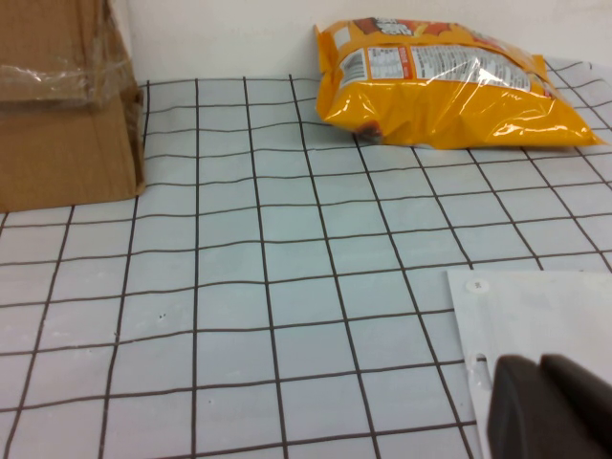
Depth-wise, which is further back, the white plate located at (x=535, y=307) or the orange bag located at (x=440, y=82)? the orange bag
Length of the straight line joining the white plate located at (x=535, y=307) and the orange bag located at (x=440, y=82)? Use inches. 8.4 in
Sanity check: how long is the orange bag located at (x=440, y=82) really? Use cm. 21.8 cm
